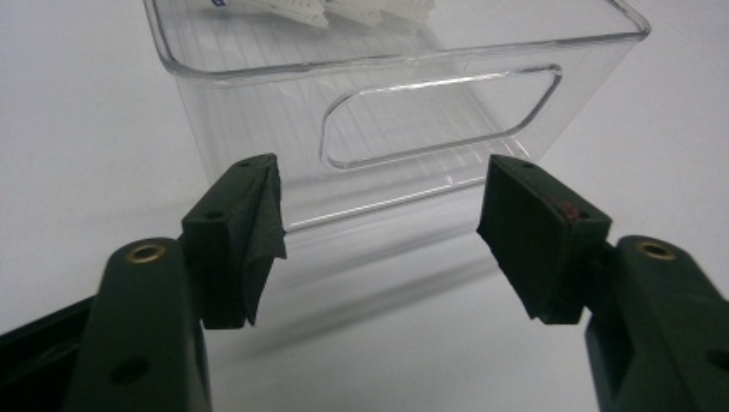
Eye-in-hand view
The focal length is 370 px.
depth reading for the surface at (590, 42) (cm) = 12.1
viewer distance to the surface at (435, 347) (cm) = 13.7
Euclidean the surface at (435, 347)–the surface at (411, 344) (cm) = 0.9
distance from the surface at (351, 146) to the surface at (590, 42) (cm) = 9.7
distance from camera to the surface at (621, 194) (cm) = 19.7
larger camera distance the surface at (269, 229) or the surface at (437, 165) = surface at (437, 165)
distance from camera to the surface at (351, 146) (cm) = 17.0
